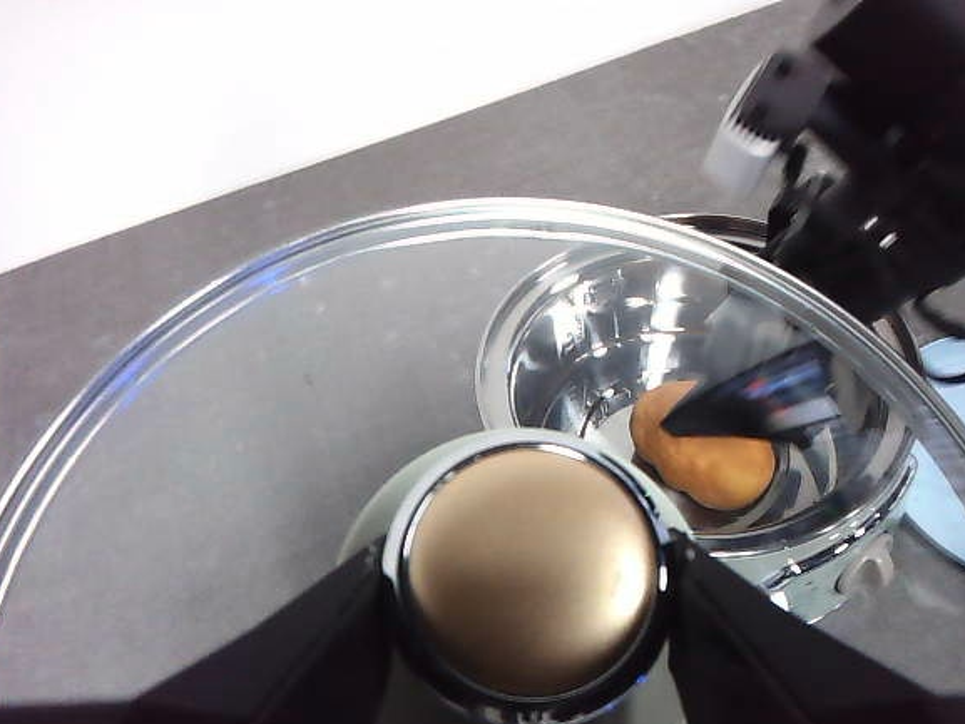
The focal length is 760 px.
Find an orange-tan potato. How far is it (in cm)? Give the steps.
Pixel: (723, 472)
Edges: (638, 399), (758, 495)
Apparent size = √((758 - 638)² + (495 - 399)²) = 154 px
Physical size ≈ 9.2 cm
Depth = focal length · physical size / apparent size = 760 · 9.2 / 154 = 45.4 cm
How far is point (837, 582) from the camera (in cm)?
39.0
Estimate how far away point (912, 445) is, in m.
0.381
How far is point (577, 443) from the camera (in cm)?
11.9
